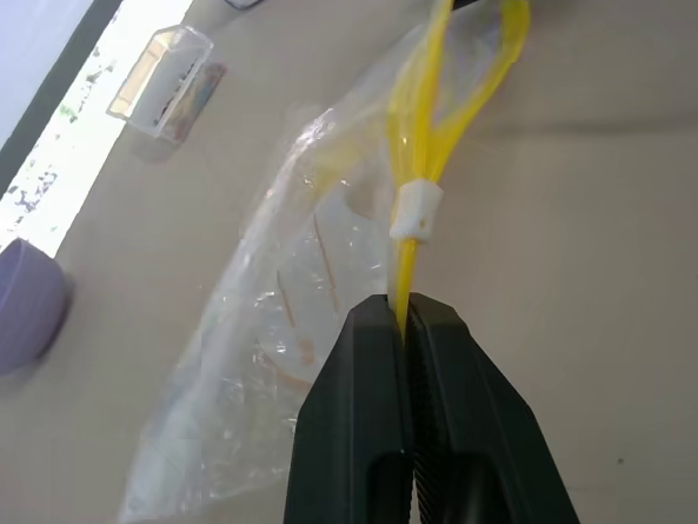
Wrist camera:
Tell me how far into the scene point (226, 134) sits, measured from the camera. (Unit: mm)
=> 345mm
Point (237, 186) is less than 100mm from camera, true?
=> No
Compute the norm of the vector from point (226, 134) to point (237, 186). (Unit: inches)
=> 3.0in
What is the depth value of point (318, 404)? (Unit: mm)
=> 66mm
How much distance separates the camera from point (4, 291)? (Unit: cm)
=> 43.4cm
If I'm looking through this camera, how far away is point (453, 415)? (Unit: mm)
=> 62mm
